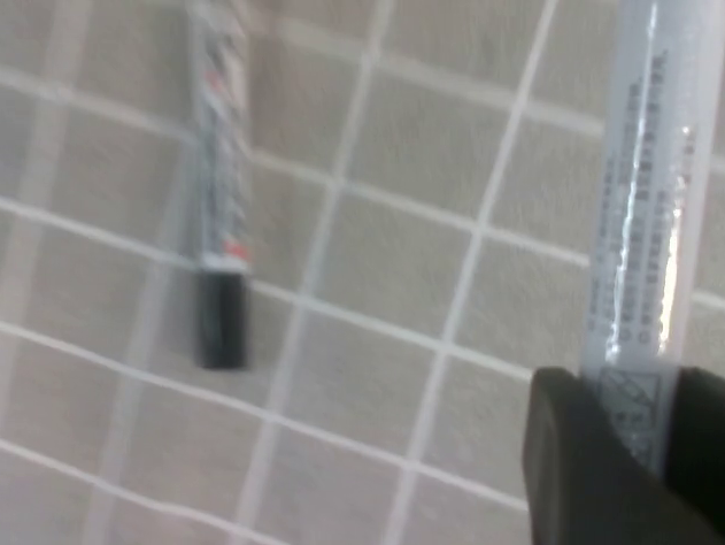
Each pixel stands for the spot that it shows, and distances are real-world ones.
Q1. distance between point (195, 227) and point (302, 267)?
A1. 3.9 cm

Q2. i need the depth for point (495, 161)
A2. 22.9 cm

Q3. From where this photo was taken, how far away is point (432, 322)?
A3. 23.0 cm

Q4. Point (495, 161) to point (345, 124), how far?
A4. 5.1 cm

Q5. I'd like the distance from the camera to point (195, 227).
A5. 23.8 cm

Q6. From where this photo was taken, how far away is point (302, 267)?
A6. 23.4 cm

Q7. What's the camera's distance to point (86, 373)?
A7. 24.1 cm

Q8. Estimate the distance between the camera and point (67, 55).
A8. 23.9 cm

